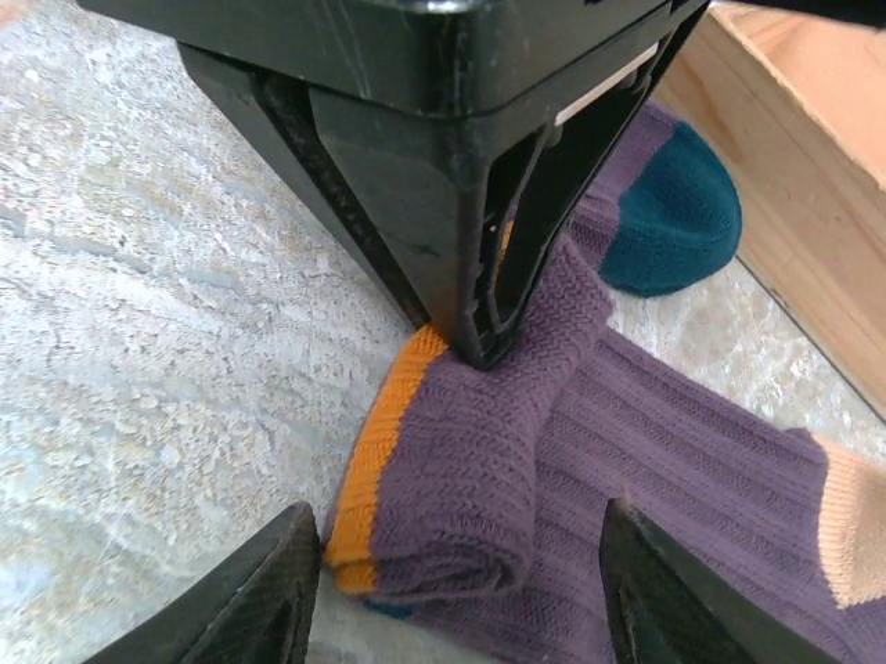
- Q: how far are the fingertips from the purple ribbed knit sock at (665, 443)? Give it in centimetres. Answer in a sentence.
- That's about 7.5 cm.
